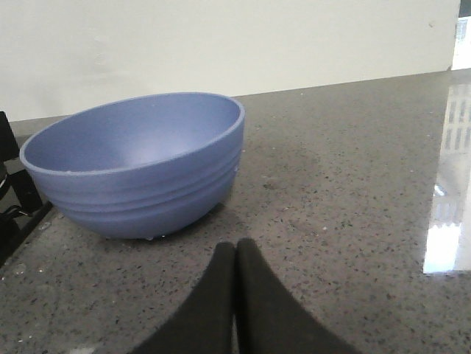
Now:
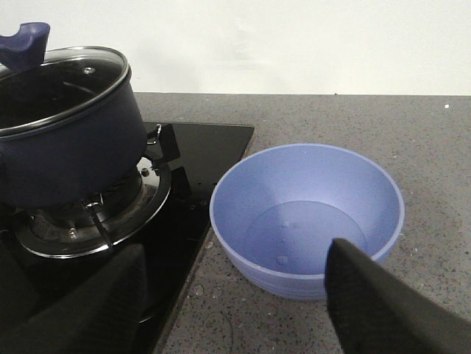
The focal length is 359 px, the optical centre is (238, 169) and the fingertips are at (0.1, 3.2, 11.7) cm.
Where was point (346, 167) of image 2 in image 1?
[199, 112]
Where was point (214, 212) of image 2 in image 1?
[30, 151]
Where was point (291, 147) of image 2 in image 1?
[138, 101]
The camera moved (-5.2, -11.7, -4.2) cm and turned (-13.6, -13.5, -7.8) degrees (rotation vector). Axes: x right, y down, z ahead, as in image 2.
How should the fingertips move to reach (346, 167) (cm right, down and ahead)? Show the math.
In image 1: (199, 112)
Lens distortion: small
Corrected for the turn = (199, 112) rotated by (13.6, 13.5, 7.8) degrees = (299, 19)
Shift in y = 19 - 167 = -148 px
Pixels from centre = 19 - 169 = -150 px
Depth = (focal length × move down - pixels from centre × move ahead) / shift = (359 × (-11.7) - (-150) × (-4.2)) / (-148) = (-4200.3 - 630) / (-148) = -4830.3 / (-148) = 32.6 cm
Right of the camera = (x - centre x) × depth / focal length = (346 - 238) × 32.6 / 359 = 9.8 cm
Down from the camera = (y - centre y) × depth / focal length = (167 - 169) × 32.6 / 359 = -0.2 cm
From the fingertips = (right, down, depth) - fingertips = (9.8, -0.2, 32.6) - (0.1, 3.2, 11.7) = (9.7, -3.4, 20.9) cm
Between the fingers? no
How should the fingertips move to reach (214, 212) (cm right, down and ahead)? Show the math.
In image 1: (30, 151)
Lens distortion: small
Corrected for the turn = (30, 151) rotated by (13.6, 13.5, 7.8) degrees = (134, 47)
Shift in y = 47 - 212 = -165 px
Pixels from centre = 47 - 169 = -122 px
Depth = (focal length × move down - pixels from centre × move ahead) / shift = (359 × (-11.7) - (-122) × (-4.2)) / (-165) = (-4200.3 - 512.4) / (-165) = -4712.7 / (-165) = 28.6 cm
Right of the camera = (x - centre x) × depth / focal length = (214 - 238) × 28.6 / 359 = -1.9 cm
Down from the camera = (y - centre y) × depth / focal length = (212 - 169) × 28.6 / 359 = 3.4 cm
From the fingertips = (right, down, depth) - fingertips = (-1.9, 3.4, 28.6) - (0.1, 3.2, 11.7) = (-2.0, 0.2, 16.9) cm
Between the fingers? no
